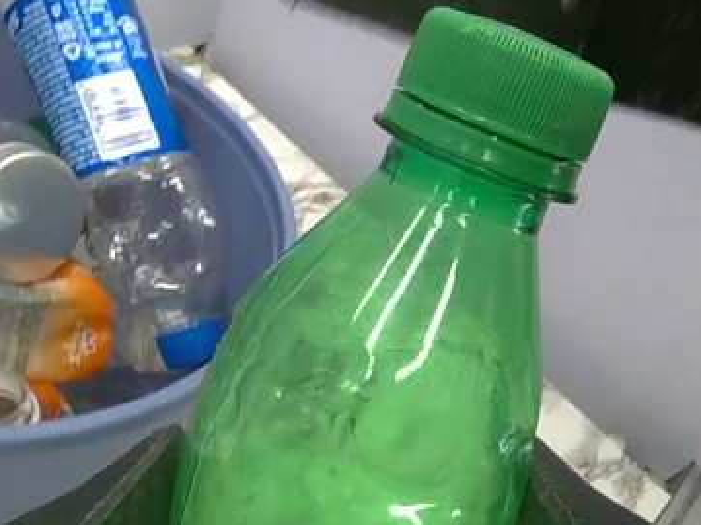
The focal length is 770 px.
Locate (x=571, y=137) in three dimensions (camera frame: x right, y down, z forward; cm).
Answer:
(3.0, -1.7, 10.6)

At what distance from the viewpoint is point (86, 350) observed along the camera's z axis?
315 millimetres

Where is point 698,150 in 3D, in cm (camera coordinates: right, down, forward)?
(29.3, -9.4, 64.6)

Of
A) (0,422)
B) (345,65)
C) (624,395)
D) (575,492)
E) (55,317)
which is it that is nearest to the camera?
(575,492)

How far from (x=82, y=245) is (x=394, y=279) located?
260 millimetres

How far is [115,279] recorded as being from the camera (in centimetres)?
34.0

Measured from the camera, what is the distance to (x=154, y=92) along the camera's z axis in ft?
1.117

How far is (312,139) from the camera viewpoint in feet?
3.014

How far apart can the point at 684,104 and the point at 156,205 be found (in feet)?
0.794

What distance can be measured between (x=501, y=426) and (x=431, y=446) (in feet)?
0.038

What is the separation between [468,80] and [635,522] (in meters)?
0.061

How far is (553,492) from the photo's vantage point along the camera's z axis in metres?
0.103

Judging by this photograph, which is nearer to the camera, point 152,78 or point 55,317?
point 55,317

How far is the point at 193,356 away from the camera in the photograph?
13.51 inches

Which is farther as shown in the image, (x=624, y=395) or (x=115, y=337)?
(x=624, y=395)

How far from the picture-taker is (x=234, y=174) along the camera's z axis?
0.370m

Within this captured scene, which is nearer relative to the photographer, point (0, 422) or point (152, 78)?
point (0, 422)

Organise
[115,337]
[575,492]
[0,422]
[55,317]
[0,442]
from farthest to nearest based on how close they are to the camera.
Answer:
[115,337] → [55,317] → [0,422] → [0,442] → [575,492]

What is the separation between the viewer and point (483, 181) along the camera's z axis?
108 millimetres

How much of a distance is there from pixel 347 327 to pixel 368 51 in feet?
2.512

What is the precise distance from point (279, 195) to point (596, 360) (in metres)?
0.524

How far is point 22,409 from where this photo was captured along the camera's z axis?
0.877 ft

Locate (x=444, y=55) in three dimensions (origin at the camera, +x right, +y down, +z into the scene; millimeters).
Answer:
(13, -27, 105)
